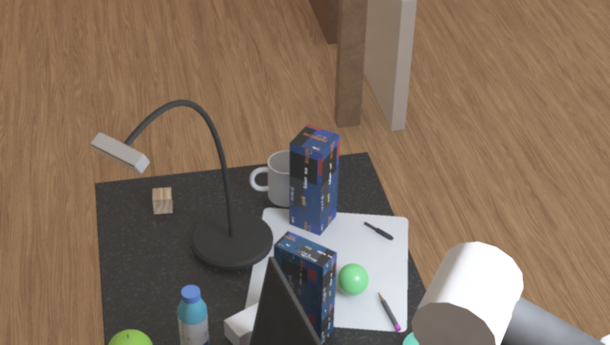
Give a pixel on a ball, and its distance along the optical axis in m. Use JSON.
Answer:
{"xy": [352, 279], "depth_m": 1.700}

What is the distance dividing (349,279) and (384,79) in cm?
197.3

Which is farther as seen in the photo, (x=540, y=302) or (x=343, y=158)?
(x=540, y=302)

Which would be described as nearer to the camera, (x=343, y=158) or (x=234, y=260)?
(x=234, y=260)

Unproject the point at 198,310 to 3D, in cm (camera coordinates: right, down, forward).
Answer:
(-16.9, 21.9, 156.9)

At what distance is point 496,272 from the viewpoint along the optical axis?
120.3 cm

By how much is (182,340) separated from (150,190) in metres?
0.435

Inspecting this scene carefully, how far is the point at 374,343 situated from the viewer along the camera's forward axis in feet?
5.415

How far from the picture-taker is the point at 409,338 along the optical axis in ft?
5.340

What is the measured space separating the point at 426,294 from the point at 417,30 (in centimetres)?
306.5

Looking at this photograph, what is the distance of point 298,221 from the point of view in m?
1.866

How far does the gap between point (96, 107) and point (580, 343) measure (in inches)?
106.08

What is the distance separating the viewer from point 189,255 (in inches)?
71.39

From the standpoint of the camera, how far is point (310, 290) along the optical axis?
1578 mm

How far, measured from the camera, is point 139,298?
172.5 centimetres

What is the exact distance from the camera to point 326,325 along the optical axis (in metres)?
1.634

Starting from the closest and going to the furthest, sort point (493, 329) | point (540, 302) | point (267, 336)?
point (493, 329), point (267, 336), point (540, 302)

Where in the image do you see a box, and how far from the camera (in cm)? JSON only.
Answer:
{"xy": [310, 278], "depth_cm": 156.2}

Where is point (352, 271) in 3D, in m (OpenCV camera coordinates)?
(0.082, 0.171, 1.705)
